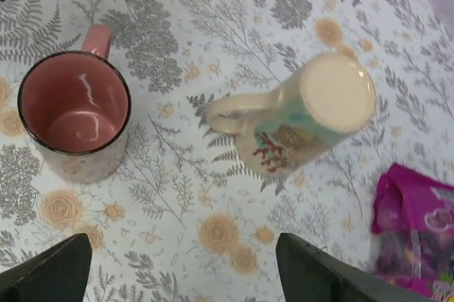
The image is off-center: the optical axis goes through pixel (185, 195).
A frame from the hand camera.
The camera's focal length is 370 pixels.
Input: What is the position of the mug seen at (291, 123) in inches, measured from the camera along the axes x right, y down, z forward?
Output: (3.7, -2.5, 13.0)
